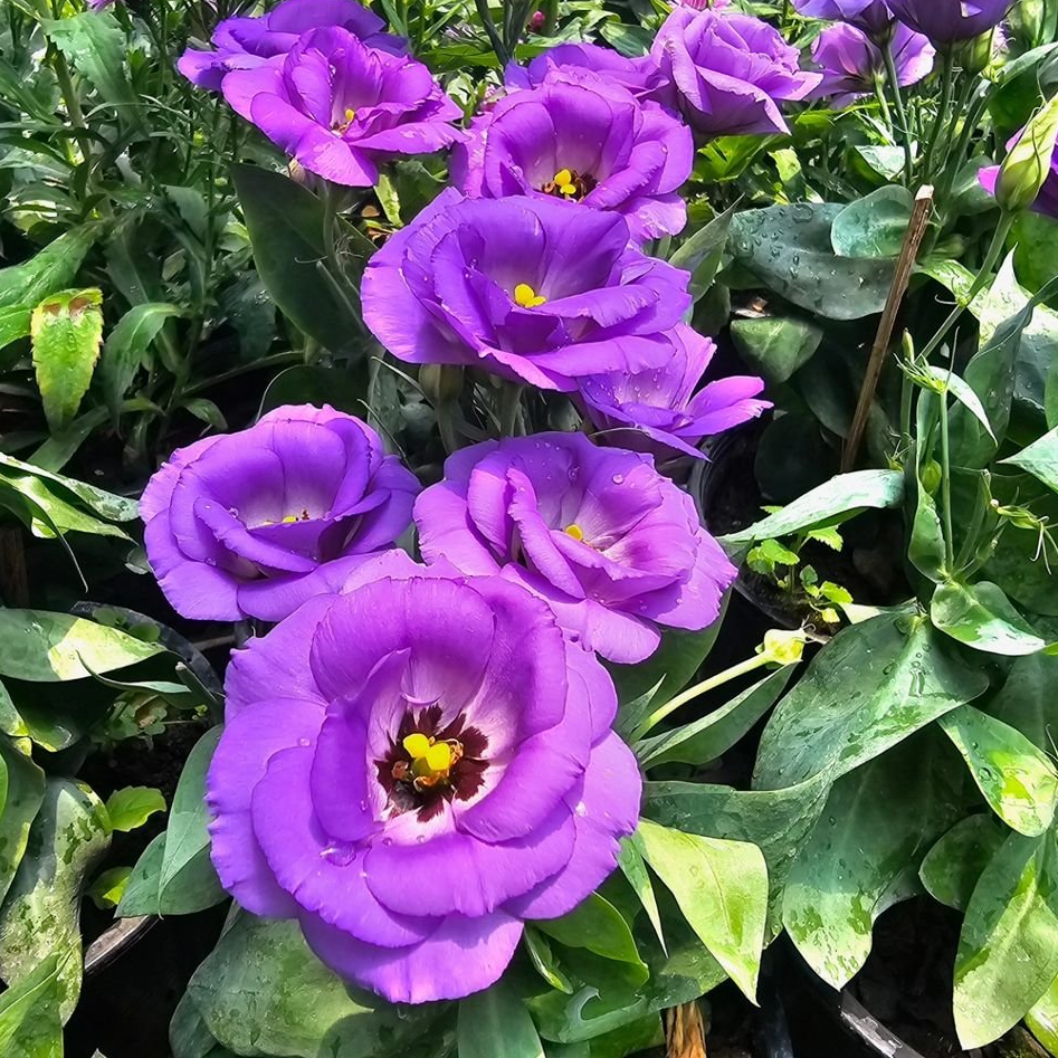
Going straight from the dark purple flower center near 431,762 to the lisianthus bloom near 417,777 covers 6 mm.
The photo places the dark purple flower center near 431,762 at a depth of 311 mm.
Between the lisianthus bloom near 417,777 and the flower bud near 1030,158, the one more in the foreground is the lisianthus bloom.
